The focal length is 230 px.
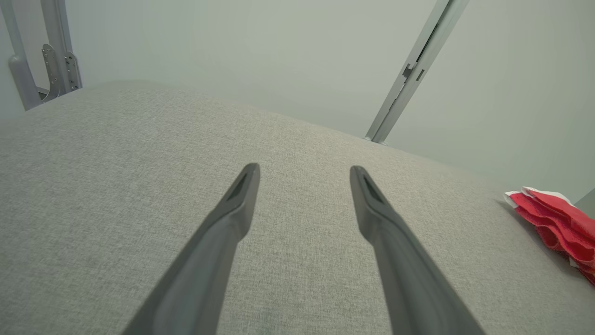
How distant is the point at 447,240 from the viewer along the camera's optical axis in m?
0.260

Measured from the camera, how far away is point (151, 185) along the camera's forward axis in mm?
205

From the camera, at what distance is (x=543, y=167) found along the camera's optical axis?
0.790 metres

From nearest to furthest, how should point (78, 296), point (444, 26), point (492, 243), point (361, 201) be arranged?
point (361, 201) → point (78, 296) → point (492, 243) → point (444, 26)

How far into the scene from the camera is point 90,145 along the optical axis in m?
0.222

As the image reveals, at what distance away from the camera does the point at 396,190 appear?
0.308 meters

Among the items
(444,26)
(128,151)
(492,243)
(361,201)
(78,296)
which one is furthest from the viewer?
(444,26)

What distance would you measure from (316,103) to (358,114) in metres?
0.136

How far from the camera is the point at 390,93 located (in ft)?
2.190

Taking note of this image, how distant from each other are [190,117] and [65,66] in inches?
24.95

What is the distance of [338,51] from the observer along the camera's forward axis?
60.7 cm

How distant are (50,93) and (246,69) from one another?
1.975 ft

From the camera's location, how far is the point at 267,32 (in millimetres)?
583

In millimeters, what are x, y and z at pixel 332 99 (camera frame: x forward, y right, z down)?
(680, 106, -181)

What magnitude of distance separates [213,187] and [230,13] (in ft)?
1.721

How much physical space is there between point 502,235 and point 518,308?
0.116 metres

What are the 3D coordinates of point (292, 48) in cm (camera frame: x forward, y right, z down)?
(60.4, -1.3, -29.7)

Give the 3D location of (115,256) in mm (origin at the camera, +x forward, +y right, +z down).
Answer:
(153, -125, 67)

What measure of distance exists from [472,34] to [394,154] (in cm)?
44.6

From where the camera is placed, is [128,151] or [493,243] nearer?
[128,151]

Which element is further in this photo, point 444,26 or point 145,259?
point 444,26

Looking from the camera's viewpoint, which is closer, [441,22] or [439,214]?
[439,214]

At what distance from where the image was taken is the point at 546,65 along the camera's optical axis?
23.66 inches
